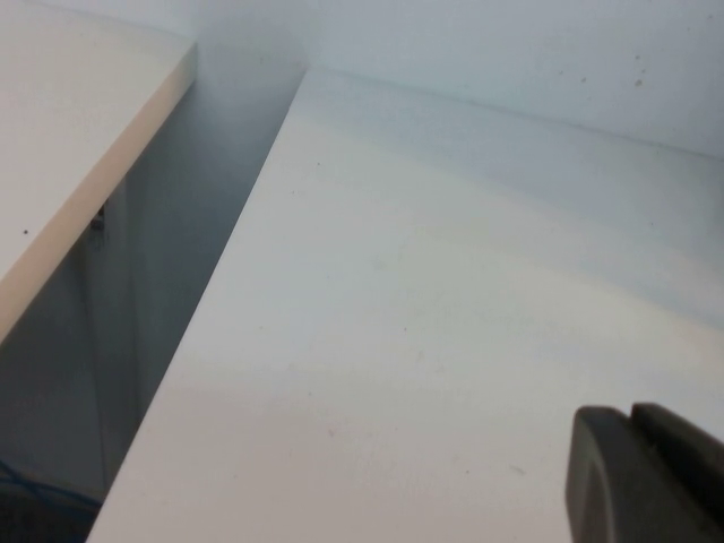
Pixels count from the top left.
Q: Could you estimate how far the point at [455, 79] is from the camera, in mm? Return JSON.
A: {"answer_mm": 599}
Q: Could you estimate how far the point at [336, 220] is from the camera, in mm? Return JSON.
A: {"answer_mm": 418}
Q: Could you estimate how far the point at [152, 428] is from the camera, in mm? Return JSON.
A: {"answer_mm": 275}
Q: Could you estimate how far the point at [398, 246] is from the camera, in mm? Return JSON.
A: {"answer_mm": 411}
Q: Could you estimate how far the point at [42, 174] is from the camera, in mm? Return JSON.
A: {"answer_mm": 406}
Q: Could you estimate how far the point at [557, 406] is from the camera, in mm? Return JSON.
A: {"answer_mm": 334}
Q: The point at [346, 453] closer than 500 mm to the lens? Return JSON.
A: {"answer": true}
